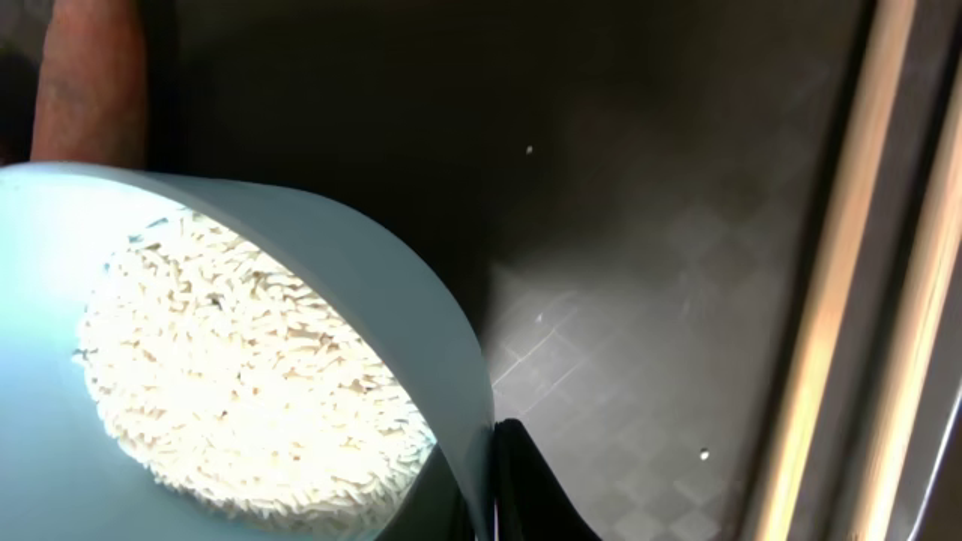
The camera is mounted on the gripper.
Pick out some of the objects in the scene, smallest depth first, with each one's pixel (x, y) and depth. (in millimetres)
wooden chopstick: [877, 89]; 105 mm
wooden chopstick: [934, 251]; 116 mm
white rice: [209, 362]; 119 mm

